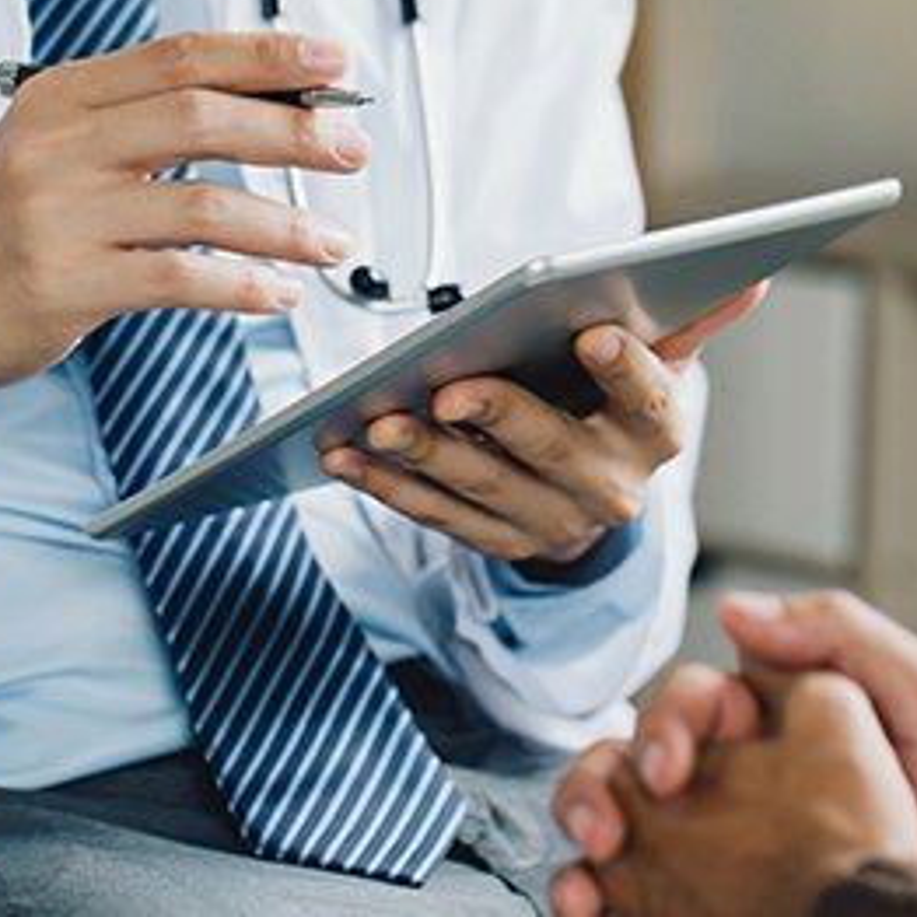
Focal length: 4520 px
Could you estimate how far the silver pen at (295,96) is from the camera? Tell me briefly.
About 1.40 m.
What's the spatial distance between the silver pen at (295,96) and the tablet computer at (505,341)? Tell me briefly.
roughly 0.10 m
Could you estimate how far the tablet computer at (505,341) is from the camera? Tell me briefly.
Roughly 1.39 m from the viewpoint.
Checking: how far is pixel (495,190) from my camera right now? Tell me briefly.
Maybe 1.67 m.
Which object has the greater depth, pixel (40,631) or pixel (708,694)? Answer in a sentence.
That would be pixel (40,631).
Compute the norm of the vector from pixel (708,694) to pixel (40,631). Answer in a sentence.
It comes to 0.31 m.
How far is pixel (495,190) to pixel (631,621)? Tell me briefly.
Just about 0.17 m.
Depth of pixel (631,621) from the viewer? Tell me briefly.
About 1.63 m from the camera.
